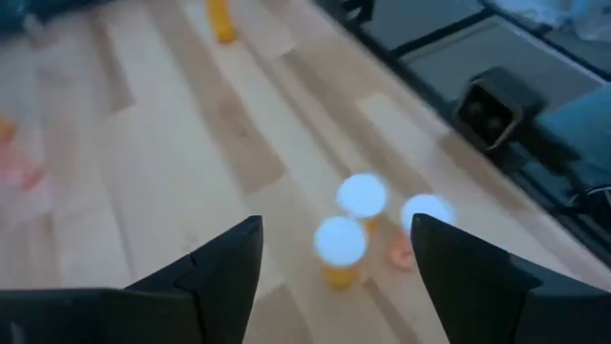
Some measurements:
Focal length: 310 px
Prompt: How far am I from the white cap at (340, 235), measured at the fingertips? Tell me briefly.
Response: About 49 millimetres from the white cap at (340, 235).

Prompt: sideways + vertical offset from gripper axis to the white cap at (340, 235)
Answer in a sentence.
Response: Aligning the claw with the white cap at (340, 235) in the gripper's own frame takes 6 millimetres right and 27 millimetres down.

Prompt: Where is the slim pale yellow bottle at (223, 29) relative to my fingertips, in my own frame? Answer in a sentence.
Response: 103 millimetres left, 90 millimetres up and 269 millimetres forward to get there.

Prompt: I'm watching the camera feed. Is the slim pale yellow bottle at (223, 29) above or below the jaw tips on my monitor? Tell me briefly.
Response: The slim pale yellow bottle at (223, 29) appears above the jaw tips in the camera image.

